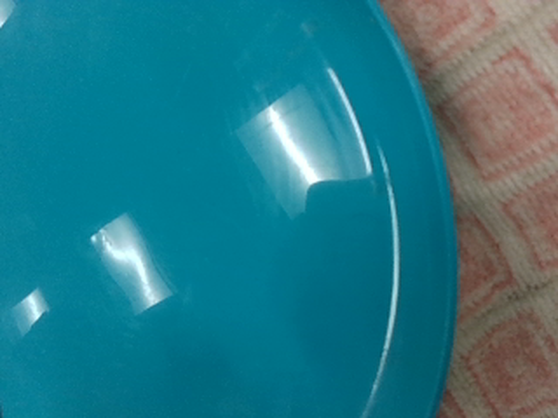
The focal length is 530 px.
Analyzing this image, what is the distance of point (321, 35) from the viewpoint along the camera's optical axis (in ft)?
0.334

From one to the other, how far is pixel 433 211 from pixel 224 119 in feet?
0.160

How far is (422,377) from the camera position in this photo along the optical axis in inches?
3.81

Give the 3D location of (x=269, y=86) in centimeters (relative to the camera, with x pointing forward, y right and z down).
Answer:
(10.9, -0.4, -2.5)

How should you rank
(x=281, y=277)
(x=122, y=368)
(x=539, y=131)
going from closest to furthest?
(x=539, y=131), (x=281, y=277), (x=122, y=368)

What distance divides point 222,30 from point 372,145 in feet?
0.134

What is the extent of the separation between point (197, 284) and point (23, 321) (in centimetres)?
5.9

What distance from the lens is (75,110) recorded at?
0.430ft

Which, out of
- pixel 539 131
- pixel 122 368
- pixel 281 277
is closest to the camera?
pixel 539 131

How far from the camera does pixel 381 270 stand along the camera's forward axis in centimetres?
10.2

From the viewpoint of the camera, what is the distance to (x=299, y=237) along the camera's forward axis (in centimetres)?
10.9

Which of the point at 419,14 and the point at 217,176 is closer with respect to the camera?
the point at 419,14

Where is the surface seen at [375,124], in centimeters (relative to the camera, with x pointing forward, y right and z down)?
(9.8, 1.6, -1.5)

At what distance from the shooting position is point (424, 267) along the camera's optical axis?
0.312ft

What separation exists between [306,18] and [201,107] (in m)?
0.030

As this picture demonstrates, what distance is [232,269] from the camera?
11.7 centimetres

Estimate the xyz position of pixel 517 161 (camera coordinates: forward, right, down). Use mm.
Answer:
(92, 39, -8)

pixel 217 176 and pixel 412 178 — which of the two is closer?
pixel 412 178

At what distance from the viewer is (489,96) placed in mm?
91

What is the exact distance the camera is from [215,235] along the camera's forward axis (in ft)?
0.386

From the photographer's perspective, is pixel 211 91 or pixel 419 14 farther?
pixel 211 91

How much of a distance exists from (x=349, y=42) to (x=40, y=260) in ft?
0.322

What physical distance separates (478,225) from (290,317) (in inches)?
1.66
